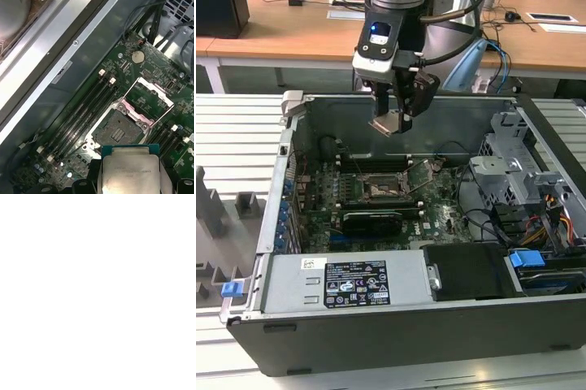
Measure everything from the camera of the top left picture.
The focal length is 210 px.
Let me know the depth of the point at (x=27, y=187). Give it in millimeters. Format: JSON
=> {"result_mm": 331}
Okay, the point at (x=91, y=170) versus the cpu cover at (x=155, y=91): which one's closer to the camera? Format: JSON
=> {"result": "point at (x=91, y=170)"}
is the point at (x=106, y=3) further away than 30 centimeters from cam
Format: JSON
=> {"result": false}
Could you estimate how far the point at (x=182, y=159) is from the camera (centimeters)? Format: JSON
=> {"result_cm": 30.4}
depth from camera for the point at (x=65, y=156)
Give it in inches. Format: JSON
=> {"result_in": 12.9}
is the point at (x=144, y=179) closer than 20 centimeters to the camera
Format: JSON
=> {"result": true}
